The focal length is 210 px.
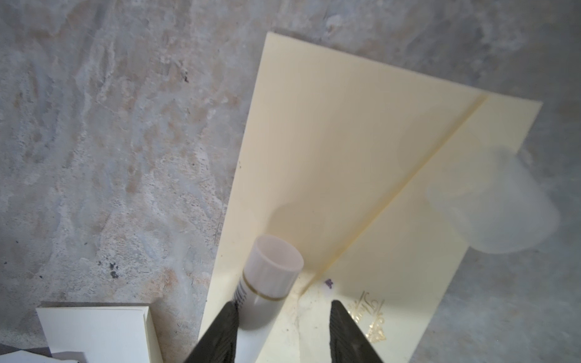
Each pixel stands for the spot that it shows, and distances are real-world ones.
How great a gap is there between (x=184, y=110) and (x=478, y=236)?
15.2 centimetres

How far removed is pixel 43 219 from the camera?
143mm

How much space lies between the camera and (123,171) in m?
0.125

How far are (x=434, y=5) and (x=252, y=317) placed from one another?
5.54 inches

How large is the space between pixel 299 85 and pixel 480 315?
0.427 ft

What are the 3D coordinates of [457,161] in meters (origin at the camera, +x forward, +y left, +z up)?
(0.093, -0.070, 0.008)

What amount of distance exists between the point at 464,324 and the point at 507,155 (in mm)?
73

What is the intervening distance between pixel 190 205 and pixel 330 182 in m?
0.080

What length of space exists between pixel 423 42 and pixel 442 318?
0.116m

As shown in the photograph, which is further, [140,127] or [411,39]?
[140,127]

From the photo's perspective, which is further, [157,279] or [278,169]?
[157,279]

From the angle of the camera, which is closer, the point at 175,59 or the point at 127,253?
the point at 175,59

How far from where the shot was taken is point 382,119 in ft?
0.315

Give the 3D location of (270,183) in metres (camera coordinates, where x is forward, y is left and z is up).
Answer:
(0.107, 0.011, -0.002)

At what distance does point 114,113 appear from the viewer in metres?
0.121

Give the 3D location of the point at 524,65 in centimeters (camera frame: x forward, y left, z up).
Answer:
(8.6, -8.7, 4.0)

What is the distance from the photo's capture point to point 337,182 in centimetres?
10.1

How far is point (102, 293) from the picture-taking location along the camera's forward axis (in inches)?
5.54

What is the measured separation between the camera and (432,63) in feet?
0.299

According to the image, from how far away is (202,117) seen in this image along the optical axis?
11.1cm

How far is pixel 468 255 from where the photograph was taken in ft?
0.315
